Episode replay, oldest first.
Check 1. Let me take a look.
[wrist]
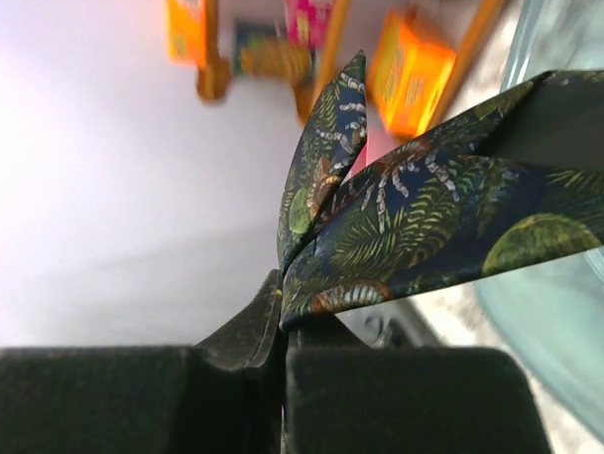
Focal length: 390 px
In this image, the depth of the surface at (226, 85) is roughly 0.514 m.
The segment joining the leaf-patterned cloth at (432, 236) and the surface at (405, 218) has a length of 0.009 m.
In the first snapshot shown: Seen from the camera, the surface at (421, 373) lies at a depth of 0.032 m.
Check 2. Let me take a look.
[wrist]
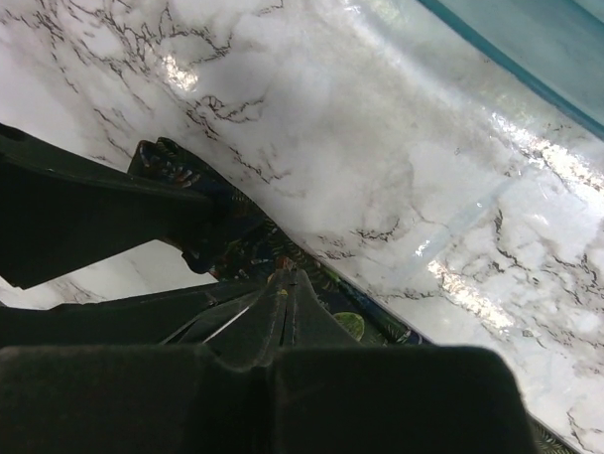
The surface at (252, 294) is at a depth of 0.136 m.
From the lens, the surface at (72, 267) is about 0.147 m away.
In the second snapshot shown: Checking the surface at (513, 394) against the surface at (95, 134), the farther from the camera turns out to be the surface at (95, 134).
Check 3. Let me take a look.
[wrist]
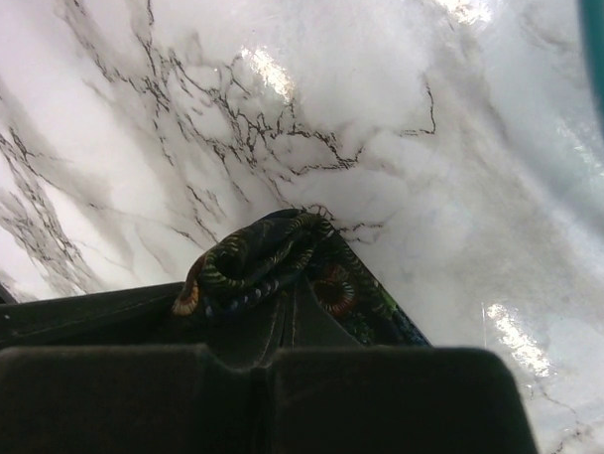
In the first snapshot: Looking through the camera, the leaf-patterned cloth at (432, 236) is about 0.084 m away.
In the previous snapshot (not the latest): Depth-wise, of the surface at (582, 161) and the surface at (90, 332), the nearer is the surface at (90, 332).
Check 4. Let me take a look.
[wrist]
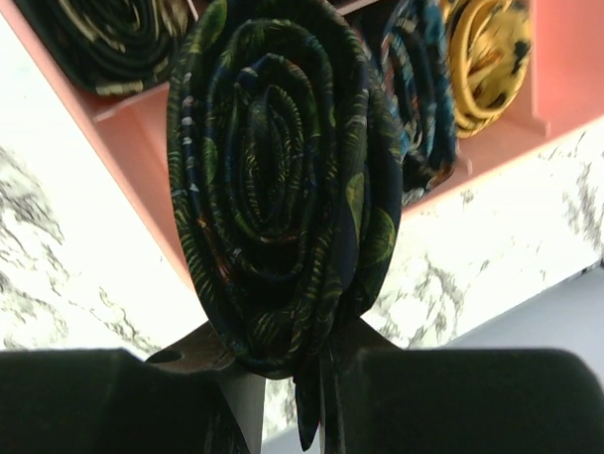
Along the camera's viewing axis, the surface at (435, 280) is 0.390 m out.
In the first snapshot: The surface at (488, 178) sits 0.084 m from the camera.
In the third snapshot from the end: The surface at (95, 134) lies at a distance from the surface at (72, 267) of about 0.070 m.
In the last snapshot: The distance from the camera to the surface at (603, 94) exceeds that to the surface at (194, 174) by 0.157 m.
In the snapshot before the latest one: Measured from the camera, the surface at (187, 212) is 0.167 m away.
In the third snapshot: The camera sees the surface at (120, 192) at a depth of 0.177 m.
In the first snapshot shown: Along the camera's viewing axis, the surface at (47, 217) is 0.632 m out.
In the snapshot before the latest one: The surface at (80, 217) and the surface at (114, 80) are 0.074 m apart.
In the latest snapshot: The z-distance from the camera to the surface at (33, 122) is 0.229 m.
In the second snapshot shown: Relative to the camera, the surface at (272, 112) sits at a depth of 0.162 m.
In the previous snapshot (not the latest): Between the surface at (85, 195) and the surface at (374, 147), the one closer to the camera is the surface at (374, 147).
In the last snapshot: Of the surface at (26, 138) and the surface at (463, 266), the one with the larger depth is the surface at (463, 266).
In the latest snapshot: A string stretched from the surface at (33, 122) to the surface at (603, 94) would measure 0.353 m.
